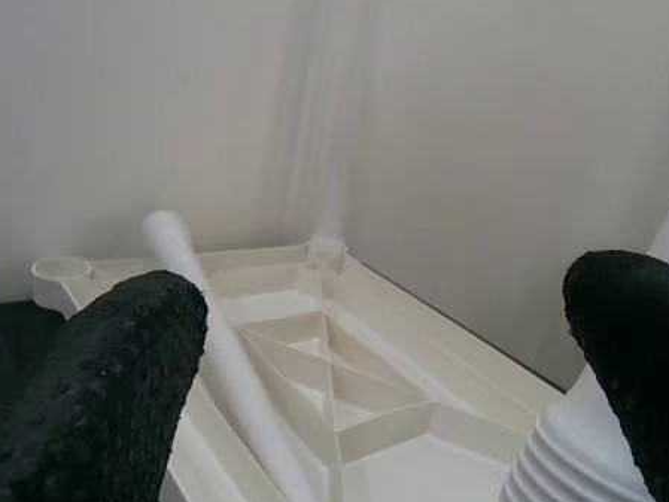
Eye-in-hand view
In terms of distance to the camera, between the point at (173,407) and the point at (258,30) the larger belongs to the point at (258,30).
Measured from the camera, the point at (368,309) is 72.1 cm away.
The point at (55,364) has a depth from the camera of 6.9 cm.
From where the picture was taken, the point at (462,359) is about 63.9 cm away.
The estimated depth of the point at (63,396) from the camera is 6.3 cm.
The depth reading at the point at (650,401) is 7.8 cm.
